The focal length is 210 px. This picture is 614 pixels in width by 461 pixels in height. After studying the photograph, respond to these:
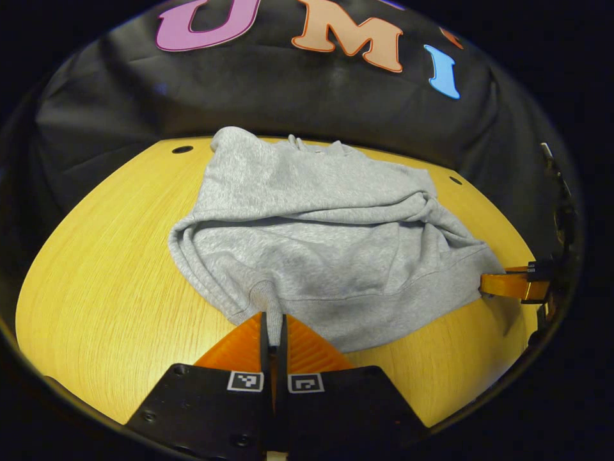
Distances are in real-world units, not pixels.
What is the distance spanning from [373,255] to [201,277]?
0.166 metres

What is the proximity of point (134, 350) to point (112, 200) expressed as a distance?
0.264 meters

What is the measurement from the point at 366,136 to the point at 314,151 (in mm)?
214

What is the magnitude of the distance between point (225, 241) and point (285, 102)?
1.453 feet

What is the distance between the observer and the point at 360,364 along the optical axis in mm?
129

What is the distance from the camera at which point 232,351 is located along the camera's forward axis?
8.6 cm

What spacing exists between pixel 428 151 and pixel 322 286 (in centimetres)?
65.9

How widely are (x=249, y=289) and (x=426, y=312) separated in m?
0.172

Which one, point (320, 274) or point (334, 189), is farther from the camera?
point (334, 189)

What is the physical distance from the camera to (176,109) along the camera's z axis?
367 mm

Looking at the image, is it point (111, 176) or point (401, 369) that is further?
point (111, 176)

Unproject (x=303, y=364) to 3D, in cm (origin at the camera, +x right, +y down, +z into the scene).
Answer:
(0.1, 7.6, 8.2)

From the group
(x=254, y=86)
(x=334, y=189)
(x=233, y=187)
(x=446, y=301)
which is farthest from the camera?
(x=254, y=86)

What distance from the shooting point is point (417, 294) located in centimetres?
17.6

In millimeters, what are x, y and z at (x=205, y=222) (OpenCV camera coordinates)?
(-105, -10, 195)

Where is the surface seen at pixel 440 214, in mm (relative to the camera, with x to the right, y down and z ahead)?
(202, -27, 259)

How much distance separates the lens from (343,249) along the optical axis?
210 millimetres

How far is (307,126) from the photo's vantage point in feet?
1.566

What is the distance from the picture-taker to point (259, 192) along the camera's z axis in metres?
0.233

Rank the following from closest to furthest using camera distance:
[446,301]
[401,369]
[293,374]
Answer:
[293,374]
[401,369]
[446,301]

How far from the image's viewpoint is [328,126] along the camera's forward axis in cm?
48.3

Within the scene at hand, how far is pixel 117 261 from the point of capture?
0.142m
